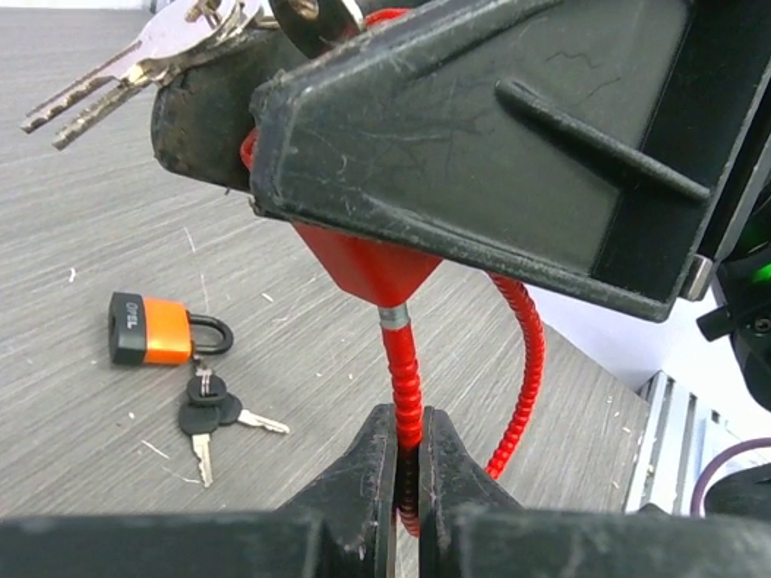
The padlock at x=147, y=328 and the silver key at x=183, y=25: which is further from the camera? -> The padlock
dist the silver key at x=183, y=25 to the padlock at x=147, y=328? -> Roughly 0.289 m
